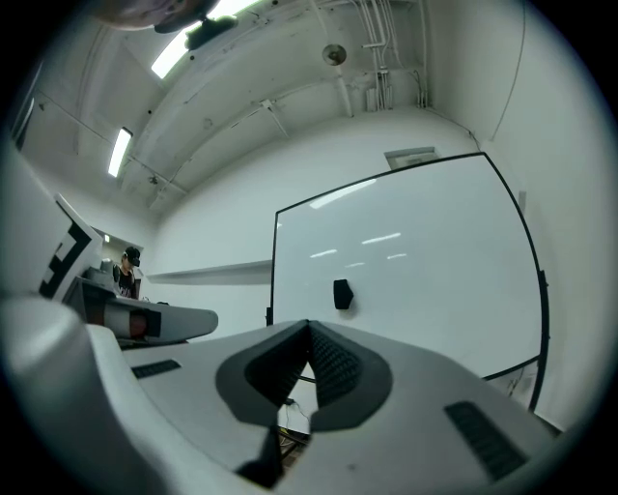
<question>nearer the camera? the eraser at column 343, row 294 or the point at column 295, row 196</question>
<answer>The eraser at column 343, row 294.</answer>
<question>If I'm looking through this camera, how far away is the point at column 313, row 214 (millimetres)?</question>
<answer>Approximately 752 millimeters.</answer>
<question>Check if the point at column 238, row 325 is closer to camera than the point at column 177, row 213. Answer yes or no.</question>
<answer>Yes.</answer>
